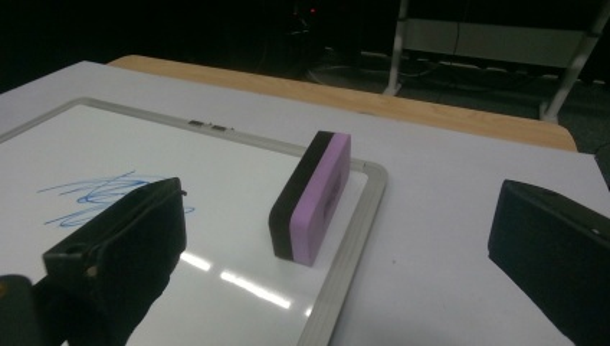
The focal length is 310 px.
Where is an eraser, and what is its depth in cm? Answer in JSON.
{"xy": [304, 208], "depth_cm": 20.3}
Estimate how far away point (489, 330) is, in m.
0.198
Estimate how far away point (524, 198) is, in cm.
7.8
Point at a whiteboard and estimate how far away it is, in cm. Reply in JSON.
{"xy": [242, 299], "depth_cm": 21.3}
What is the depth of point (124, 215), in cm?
6.5
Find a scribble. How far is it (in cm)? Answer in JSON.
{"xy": [98, 191], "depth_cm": 30.0}
